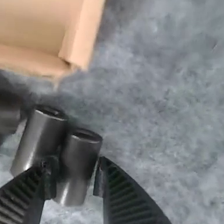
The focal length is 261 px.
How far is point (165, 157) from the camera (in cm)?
13.2
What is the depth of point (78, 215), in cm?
14.1
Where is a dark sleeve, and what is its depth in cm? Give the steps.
Pixel: (78, 159)
Endpoints: (65, 205), (86, 129)
Apparent size = sqrt((86 - 65)**2 + (205 - 129)**2) = 79 px
Actual size ~ 3.6 cm
Distance from the camera = focal length * actual size / apparent size = 261 * 3.6 / 79 = 11.9 cm
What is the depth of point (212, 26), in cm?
11.8
